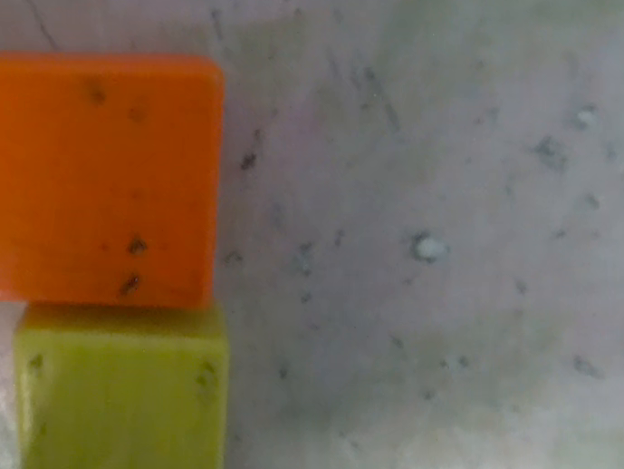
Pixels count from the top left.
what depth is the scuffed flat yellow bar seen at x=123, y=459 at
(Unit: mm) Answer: 80 millimetres
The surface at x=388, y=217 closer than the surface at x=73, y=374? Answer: no
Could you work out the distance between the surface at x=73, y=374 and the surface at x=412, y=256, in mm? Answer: 52 millimetres
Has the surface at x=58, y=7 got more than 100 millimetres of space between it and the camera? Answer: no
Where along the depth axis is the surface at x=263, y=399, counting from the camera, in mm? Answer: 103 millimetres
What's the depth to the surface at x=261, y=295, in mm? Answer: 97 millimetres
